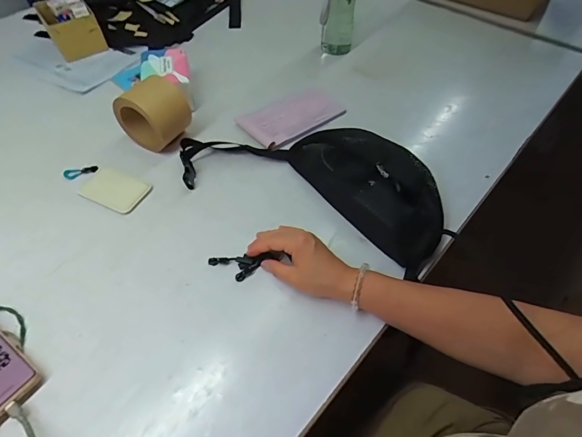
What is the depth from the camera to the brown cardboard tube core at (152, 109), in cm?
65.8
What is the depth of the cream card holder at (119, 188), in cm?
61.4
